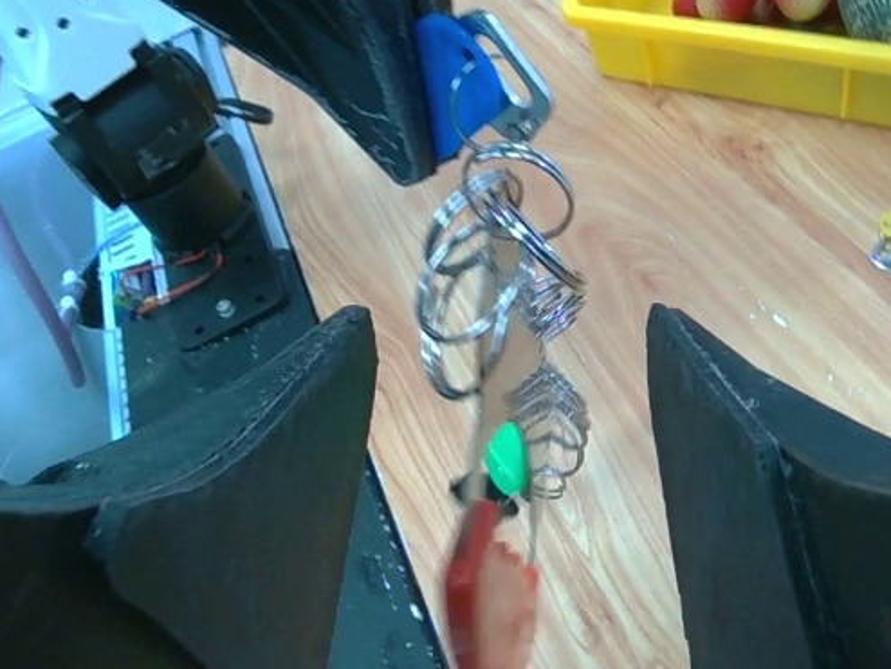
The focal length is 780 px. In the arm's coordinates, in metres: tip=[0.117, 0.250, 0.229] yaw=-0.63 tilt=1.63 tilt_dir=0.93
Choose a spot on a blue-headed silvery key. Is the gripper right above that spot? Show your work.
Blue-headed silvery key: pixel (455, 74)
Going straight down, the gripper lands at: (481, 325)
Offset right in the picture ≈ 0.005 m (measured in the arm's xy plane; from this camera angle, the point appears left of the landing spot)
Offset up in the picture ≈ 0.027 m
Picture right, in the arm's axes = (cos(yaw), sin(yaw)) = (cos(-0.63), sin(-0.63)) = (0.808, -0.589)
Picture up, in the arm's axes = (-sin(yaw), cos(yaw)) = (0.589, 0.808)
Move = offset right × picture right + offset up × picture up = 0.005 × (0.808, -0.589) + 0.027 × (0.589, 0.808) = (0.020, 0.019) m
Goal = tip + move = (0.117, 0.250) + (0.020, 0.019) = (0.137, 0.269) m
Length of the move = √(0.020² + 0.019²) = 0.028 m
Lined up (within 0.02 m)? 0.028 ≥ 0.02, so no
